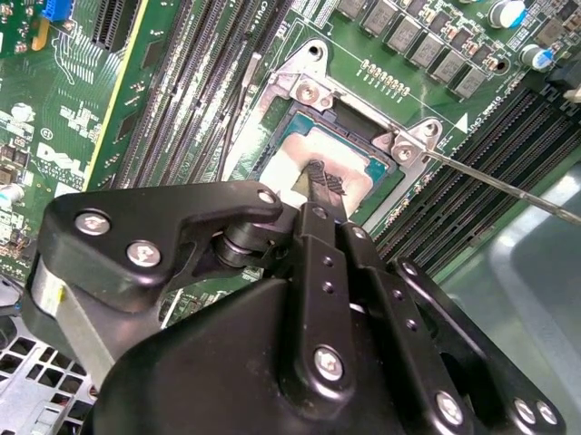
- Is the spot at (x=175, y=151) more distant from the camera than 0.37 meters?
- No
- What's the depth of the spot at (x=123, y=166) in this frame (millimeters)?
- 156 millimeters
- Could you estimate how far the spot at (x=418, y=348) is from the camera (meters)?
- 0.077 meters
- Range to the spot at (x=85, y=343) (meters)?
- 0.066 meters
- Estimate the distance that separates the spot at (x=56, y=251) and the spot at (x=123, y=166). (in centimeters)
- 9.9 centimeters
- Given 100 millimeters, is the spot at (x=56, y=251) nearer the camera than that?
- Yes
